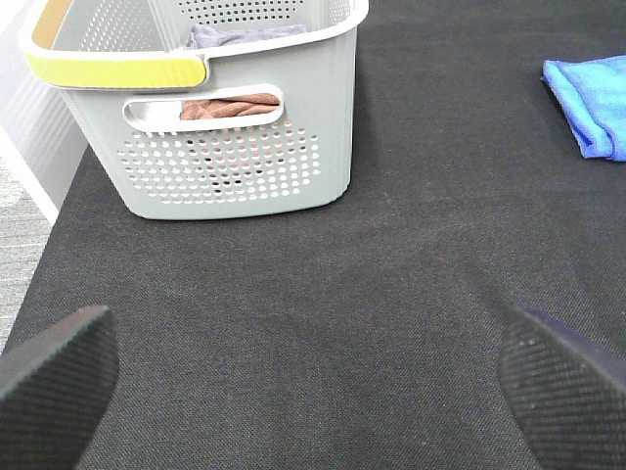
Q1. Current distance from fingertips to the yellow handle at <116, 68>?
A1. Looks like 0.255 m.

